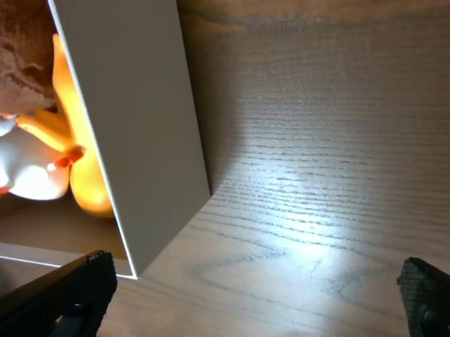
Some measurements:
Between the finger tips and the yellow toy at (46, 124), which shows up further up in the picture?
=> The yellow toy at (46, 124)
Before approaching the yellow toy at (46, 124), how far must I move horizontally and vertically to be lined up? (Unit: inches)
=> Left: 5.4 inches; up: 0.6 inches
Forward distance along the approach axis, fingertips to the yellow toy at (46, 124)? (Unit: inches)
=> 4.6 inches
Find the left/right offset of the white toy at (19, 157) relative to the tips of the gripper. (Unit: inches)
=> Left: 6.1 inches
